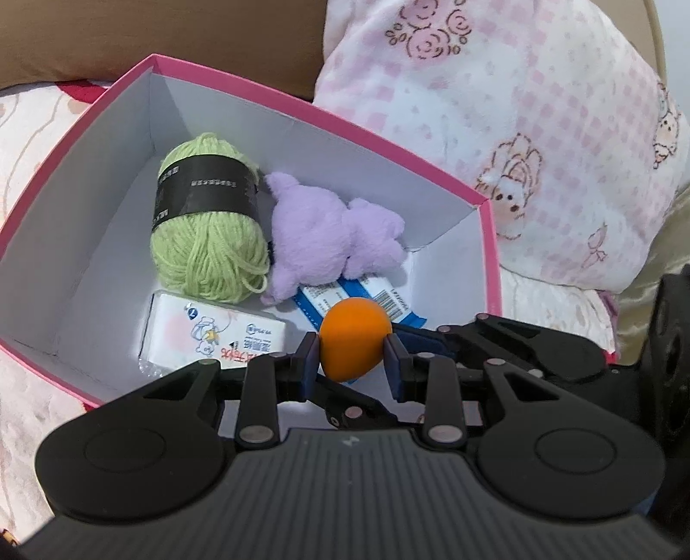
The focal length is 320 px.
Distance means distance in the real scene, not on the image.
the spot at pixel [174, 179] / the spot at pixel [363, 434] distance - 0.19 metres
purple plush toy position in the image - [332, 237]
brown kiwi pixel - Not visible
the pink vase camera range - Not in view
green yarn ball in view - Yes
